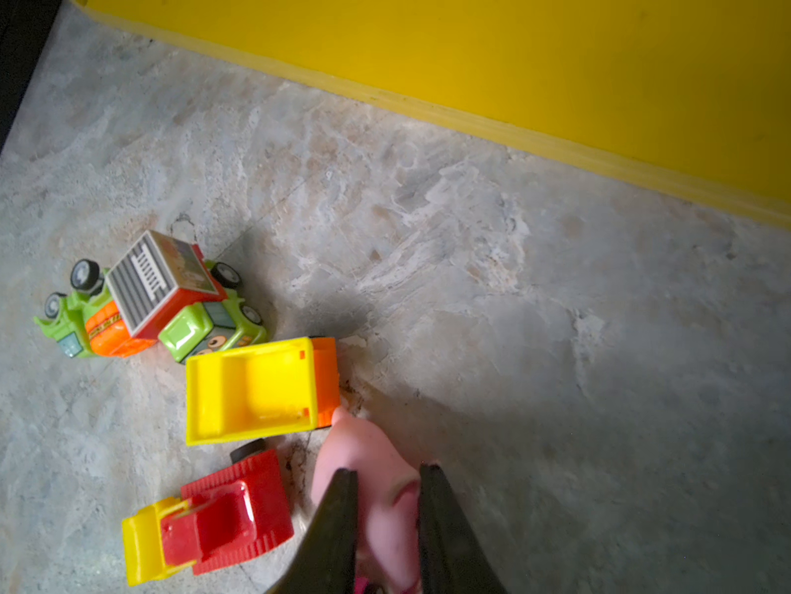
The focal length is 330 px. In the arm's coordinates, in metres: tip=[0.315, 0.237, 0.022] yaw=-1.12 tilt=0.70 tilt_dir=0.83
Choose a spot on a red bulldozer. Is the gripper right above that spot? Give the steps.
Red bulldozer: pixel (218, 519)
Where the gripper would land: (383, 483)
Error right in the image: about -0.051 m
Error up in the image: about -0.013 m
Image right, in the arm's axes = (cos(yaw), sin(yaw)) = (cos(-1.12), sin(-1.12)) = (0.436, -0.900)
Image up, in the arm's axes = (-sin(yaw), cos(yaw)) = (0.900, 0.436)
Move = error right * image right + error up * image up = -0.051 * (0.436, -0.900) + (-0.013) * (0.900, 0.436) = (-0.034, 0.040) m
New position = tip + move = (0.315, 0.237) + (-0.034, 0.040) = (0.281, 0.277) m
Distance to move = sqrt((-0.034)^2 + 0.040^2) = 0.052 m
Lined up (within 0.02 m)? 0.052 >= 0.02, so no
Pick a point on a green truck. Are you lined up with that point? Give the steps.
Green truck: pixel (155, 288)
Where the gripper would land: (383, 483)
Error right in the image: about -0.078 m
Error up in the image: about 0.054 m
Image right, in the arm's axes = (cos(yaw), sin(yaw)) = (cos(-1.12), sin(-1.12)) = (0.436, -0.900)
Image up, in the arm's axes = (-sin(yaw), cos(yaw)) = (0.900, 0.436)
Move = error right * image right + error up * image up = -0.078 * (0.436, -0.900) + 0.054 * (0.900, 0.436) = (0.015, 0.094) m
New position = tip + move = (0.315, 0.237) + (0.015, 0.094) = (0.330, 0.331) m
Distance to move = sqrt(0.015^2 + 0.094^2) = 0.095 m
Lined up (within 0.02 m)? 0.095 >= 0.02, so no
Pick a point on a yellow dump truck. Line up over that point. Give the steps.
Yellow dump truck: pixel (257, 391)
Where the gripper would land: (383, 483)
Error right in the image: about -0.041 m
Error up in the image: about 0.022 m
Image right, in the arm's axes = (cos(yaw), sin(yaw)) = (cos(-1.12), sin(-1.12)) = (0.436, -0.900)
Image up, in the arm's axes = (-sin(yaw), cos(yaw)) = (0.900, 0.436)
Move = error right * image right + error up * image up = -0.041 * (0.436, -0.900) + 0.022 * (0.900, 0.436) = (0.002, 0.046) m
New position = tip + move = (0.315, 0.237) + (0.002, 0.046) = (0.317, 0.283) m
Distance to move = sqrt(0.002^2 + 0.046^2) = 0.046 m
Lined up to begin with (within 0.02 m)? 0.046 >= 0.02, so no
